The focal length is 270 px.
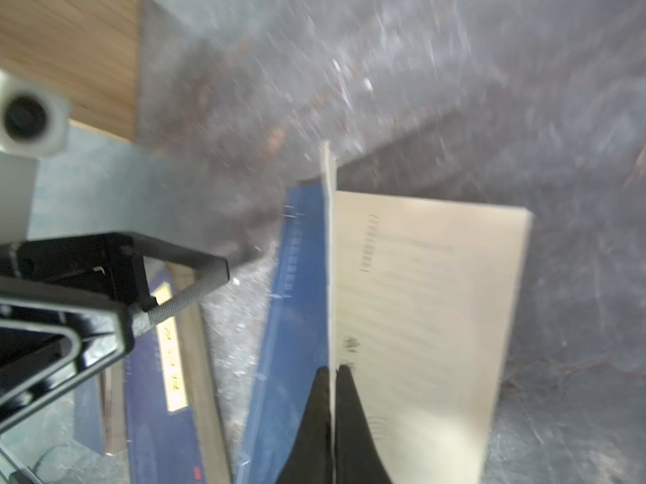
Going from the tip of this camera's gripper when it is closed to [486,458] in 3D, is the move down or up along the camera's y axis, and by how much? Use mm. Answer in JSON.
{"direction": "down", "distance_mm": 40}

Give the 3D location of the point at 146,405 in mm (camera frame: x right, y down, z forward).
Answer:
(-154, 133, 248)

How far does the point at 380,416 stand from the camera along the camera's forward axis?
0.14 metres

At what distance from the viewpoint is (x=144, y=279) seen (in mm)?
186

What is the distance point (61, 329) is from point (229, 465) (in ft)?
0.55

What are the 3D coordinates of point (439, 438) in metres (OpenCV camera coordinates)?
(0.053, 0.083, 0.123)

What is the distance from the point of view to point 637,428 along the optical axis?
9.2 centimetres

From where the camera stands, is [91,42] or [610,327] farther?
[91,42]

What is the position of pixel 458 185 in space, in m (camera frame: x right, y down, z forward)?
(0.067, -0.026, 0.130)

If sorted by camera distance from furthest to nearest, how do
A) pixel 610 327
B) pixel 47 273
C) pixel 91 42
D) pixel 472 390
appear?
1. pixel 91 42
2. pixel 47 273
3. pixel 472 390
4. pixel 610 327

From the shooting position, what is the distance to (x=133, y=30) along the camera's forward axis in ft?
1.11

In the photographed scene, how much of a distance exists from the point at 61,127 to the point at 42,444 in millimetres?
488

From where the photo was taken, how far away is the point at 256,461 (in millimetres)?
169

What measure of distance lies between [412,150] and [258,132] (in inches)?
4.90

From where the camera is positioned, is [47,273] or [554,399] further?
[47,273]

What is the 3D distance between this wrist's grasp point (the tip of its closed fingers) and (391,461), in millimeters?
71

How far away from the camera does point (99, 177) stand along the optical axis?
37.6 centimetres

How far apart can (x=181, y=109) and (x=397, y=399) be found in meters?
0.30

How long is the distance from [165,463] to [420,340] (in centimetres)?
22.6

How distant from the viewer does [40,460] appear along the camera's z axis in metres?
0.41

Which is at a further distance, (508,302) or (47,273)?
(47,273)

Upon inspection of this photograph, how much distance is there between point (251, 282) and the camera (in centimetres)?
20.3

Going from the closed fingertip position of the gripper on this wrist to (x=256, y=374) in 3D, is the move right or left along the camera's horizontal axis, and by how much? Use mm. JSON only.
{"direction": "left", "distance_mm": 48}

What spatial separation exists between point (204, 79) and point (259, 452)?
0.948ft

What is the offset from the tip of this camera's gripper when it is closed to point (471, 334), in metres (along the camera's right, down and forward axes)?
(0.064, -0.008, 0.024)

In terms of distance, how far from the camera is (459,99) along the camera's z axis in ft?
0.43

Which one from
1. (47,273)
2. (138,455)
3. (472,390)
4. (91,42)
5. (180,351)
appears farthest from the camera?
(91,42)
